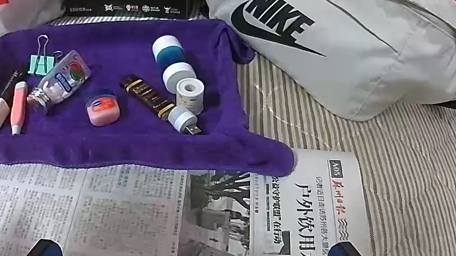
<question>In a copy of this image mirrored top-to-bottom, is the black-gold tube to the right or left of the green binder clip?</question>
<answer>right</answer>
<question>When the green binder clip is dragged toward the photo's centre, which side of it leads, left or right?</question>
<answer>right</answer>
<question>Does hugging the left side of the frame give more or less clearance from the purple towel near (68,149) than hugging the right side?</question>
<answer>less</answer>
<question>In a horizontally flipped, selfie-style version of this photo, is the black-gold tube on the left or right?</question>
<answer>right</answer>
